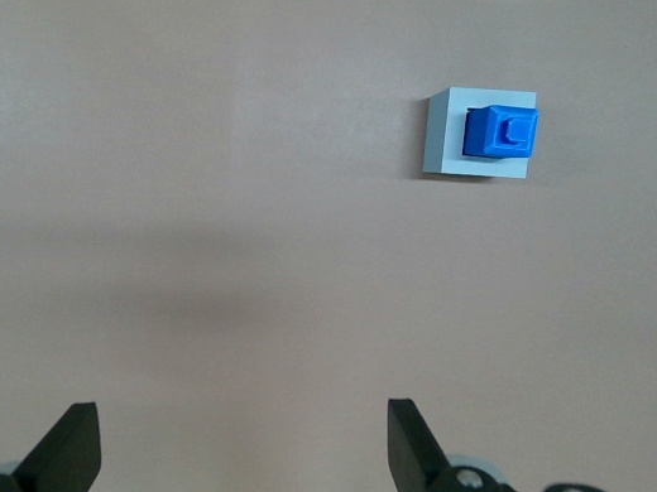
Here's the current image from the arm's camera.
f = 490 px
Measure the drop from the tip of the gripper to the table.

18.1 inches

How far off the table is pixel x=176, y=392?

0.0 inches

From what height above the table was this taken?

23.9 inches

